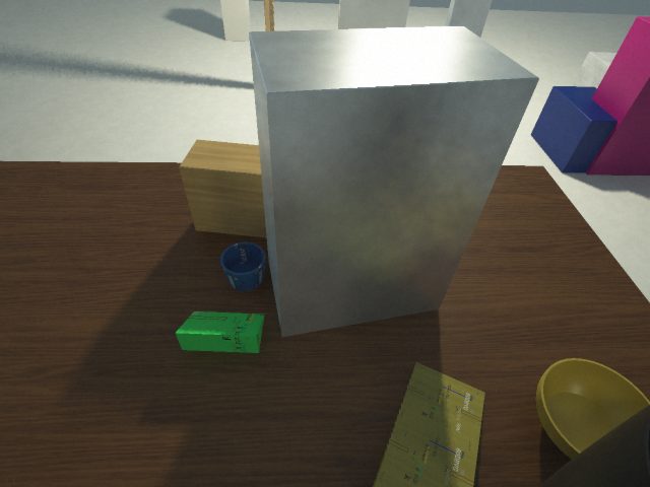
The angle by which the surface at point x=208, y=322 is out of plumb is 56 deg.
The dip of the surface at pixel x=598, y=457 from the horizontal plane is 89 deg.
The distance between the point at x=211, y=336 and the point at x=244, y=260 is 4.6 inches.
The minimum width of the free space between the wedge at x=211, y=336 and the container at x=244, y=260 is 1.2 inches.
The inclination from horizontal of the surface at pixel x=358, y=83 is 2 deg.
